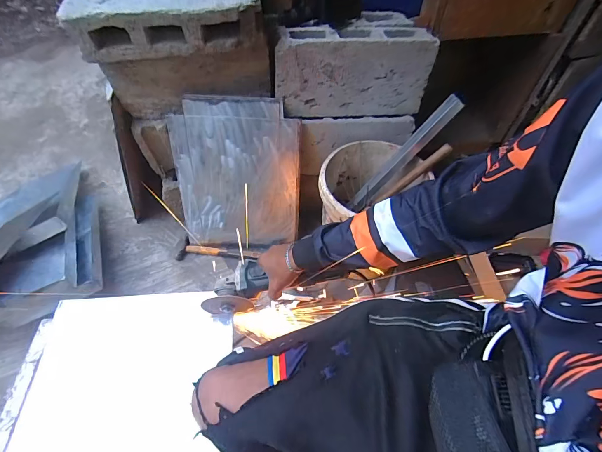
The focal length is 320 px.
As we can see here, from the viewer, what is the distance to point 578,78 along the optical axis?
103.2cm

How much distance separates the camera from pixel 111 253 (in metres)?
1.041

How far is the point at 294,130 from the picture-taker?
868 millimetres

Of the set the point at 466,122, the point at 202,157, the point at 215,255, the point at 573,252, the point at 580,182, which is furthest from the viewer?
the point at 466,122

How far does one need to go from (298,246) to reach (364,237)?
0.132 metres

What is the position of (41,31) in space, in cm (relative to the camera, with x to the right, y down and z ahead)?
(-150.0, -112.2, 183.3)

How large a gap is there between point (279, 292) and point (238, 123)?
19.32 inches

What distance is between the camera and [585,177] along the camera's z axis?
240mm

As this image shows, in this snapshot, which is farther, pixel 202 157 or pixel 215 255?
pixel 215 255

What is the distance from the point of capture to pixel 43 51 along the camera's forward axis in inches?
70.39

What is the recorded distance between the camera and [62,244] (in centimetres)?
95.7

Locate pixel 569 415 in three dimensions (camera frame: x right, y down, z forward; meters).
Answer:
(0.195, 0.138, 0.231)

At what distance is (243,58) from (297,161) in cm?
29.5

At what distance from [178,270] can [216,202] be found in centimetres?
25.8

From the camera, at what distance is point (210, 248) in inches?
41.79

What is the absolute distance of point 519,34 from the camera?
3.297 feet

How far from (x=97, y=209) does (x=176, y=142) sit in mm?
494

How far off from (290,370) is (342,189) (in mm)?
699

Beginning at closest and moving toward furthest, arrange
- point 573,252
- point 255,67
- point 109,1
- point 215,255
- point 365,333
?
point 573,252, point 365,333, point 109,1, point 255,67, point 215,255

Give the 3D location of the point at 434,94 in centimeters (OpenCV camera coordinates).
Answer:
(47.6, -46.9, 113.0)

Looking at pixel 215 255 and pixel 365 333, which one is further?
pixel 215 255

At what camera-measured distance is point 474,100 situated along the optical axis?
3.843ft

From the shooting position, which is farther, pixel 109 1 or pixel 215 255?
pixel 215 255
